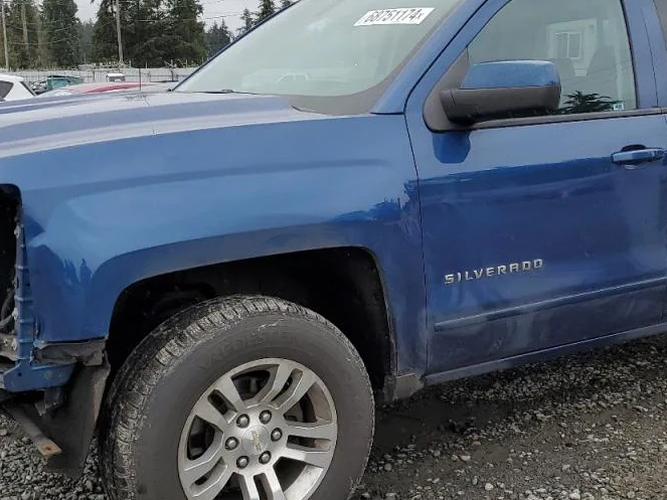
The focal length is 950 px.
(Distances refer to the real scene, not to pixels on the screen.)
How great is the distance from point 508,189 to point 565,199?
28 centimetres

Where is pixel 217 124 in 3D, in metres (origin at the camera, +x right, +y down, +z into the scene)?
(-0.36, -0.39, 2.99)

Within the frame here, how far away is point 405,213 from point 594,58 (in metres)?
1.19

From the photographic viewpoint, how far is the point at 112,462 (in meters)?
2.79

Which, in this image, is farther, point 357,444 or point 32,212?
point 357,444

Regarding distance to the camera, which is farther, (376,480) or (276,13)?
(276,13)

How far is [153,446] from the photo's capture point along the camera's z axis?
2.74 metres

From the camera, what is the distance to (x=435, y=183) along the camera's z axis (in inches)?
124

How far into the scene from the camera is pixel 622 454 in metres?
3.78

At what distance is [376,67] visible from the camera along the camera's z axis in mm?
3415

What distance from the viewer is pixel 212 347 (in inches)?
110

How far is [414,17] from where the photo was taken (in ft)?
11.6

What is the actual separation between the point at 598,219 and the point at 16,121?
2.06m

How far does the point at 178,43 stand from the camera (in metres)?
74.1

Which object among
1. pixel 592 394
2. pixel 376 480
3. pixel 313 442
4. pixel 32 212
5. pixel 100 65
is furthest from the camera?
pixel 100 65

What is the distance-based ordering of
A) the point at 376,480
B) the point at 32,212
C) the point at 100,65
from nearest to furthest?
the point at 32,212 < the point at 376,480 < the point at 100,65

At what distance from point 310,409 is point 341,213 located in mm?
642

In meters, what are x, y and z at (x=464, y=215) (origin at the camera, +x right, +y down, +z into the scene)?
(0.45, -0.12, 3.21)

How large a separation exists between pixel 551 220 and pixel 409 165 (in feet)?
2.08

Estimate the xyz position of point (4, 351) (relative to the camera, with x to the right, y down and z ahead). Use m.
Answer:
(-0.91, 0.28, 2.72)

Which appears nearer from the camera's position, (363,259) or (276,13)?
(363,259)

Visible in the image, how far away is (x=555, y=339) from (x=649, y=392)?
121 centimetres

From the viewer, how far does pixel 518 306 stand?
133 inches
